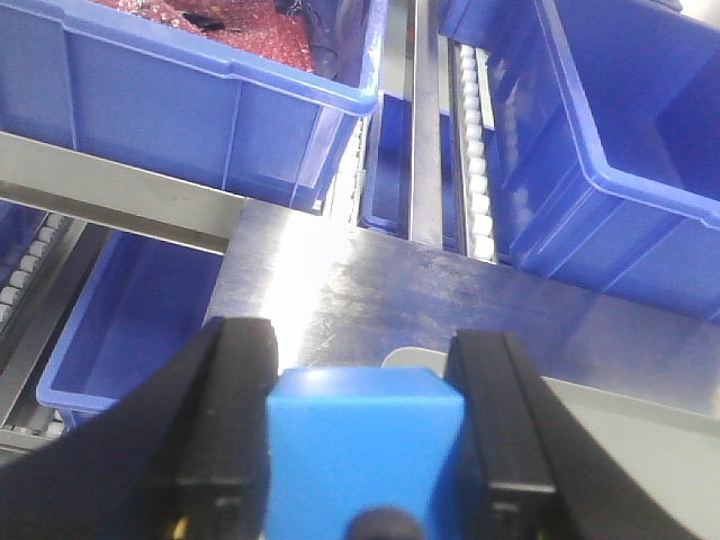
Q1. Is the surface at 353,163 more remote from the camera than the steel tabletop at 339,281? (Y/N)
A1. Y

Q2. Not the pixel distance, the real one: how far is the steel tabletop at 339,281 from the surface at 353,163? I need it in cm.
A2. 19.5 cm

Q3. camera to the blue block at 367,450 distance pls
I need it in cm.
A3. 9.1 cm

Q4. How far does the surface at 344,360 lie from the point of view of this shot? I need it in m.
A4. 0.417 m

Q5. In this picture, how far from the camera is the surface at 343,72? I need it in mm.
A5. 571 mm

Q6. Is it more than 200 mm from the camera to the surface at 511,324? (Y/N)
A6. Y

